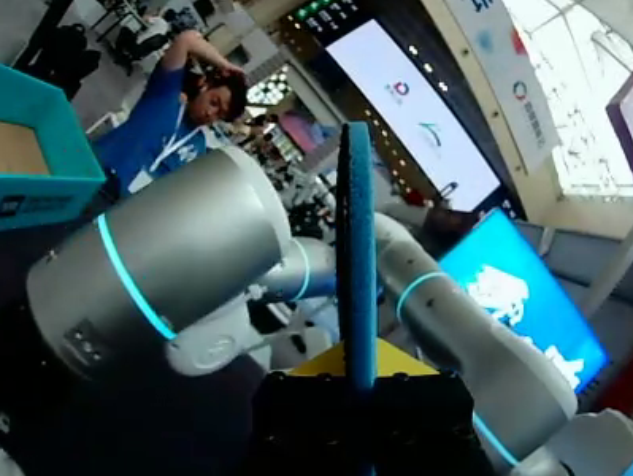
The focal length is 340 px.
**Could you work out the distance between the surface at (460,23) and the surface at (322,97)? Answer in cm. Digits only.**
363.1

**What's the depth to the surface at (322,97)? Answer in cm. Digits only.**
746.3

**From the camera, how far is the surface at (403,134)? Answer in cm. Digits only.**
721.1

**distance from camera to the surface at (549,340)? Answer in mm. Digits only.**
1221

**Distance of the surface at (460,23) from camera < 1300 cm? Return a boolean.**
true

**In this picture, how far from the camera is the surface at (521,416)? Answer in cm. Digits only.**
23.7

